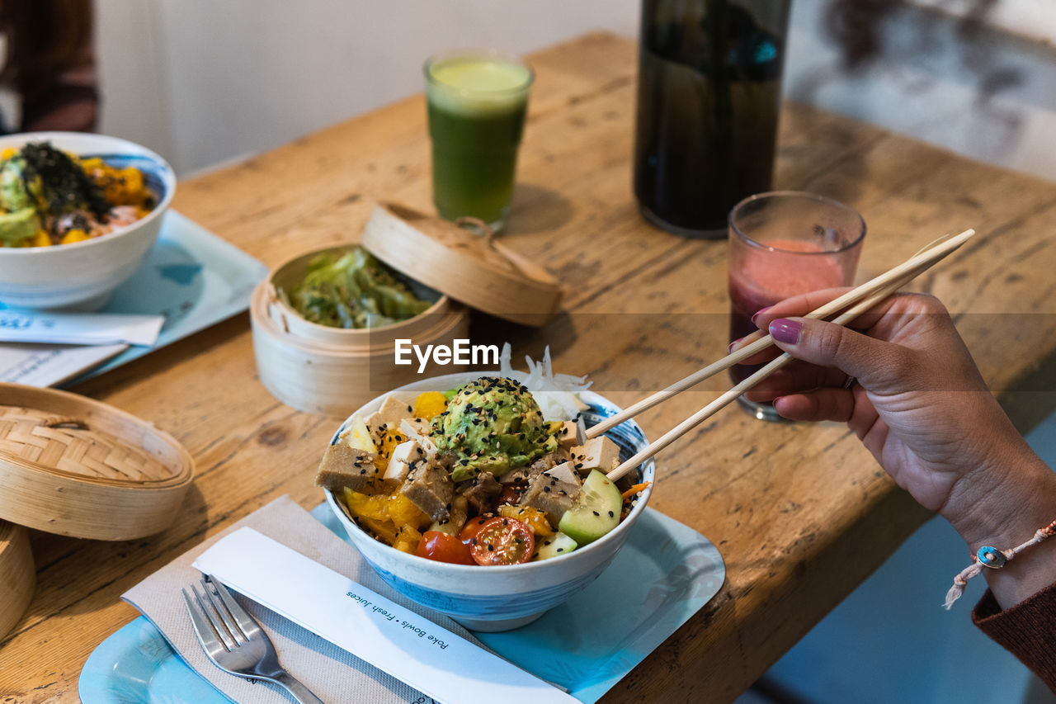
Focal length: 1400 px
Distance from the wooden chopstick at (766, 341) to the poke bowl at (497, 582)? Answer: Approximately 190 mm.
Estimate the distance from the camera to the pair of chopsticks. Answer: It's about 694 mm away.
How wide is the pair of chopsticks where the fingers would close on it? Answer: That'd be about 16 mm.
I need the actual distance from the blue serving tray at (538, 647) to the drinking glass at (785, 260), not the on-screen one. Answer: Estimated: 269 mm.
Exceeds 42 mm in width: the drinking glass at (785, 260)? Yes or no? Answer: yes
